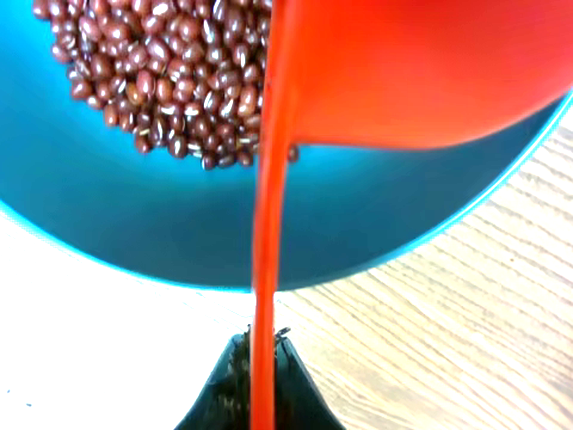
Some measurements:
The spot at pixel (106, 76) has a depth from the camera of 4.9 inches.
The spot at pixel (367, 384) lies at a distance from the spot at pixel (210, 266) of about 6.8 inches.
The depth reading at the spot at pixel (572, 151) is 7.5 inches.
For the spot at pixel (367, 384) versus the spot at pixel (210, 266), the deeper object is the spot at pixel (367, 384).
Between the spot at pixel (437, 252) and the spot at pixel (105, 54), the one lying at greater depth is the spot at pixel (437, 252).
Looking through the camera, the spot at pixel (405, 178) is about 4.4 inches away.
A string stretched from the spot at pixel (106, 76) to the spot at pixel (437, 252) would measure 6.9 inches.
